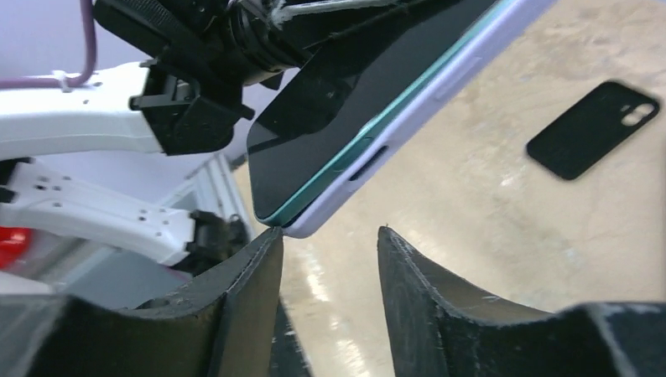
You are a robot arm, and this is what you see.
depth check: the phone near x=321, y=126 vs the surface at x=46, y=70, which is farther
The surface at x=46, y=70
Say the depth of the surface at x=319, y=90. (in cm)
15.6 centimeters
Need the camera-distance difference: the surface at x=164, y=188 minus the surface at x=51, y=147. (in cm)
49.4 centimeters
What depth would a depth sensor at the camera report for the surface at x=447, y=258 in cm?
47.2 centimeters
distance camera the surface at x=487, y=220
(in cm)
47.3 centimeters
Report the point-to-point distance between the phone near x=321, y=126 and the surface at x=164, y=188. (in cm)
73.5 centimeters
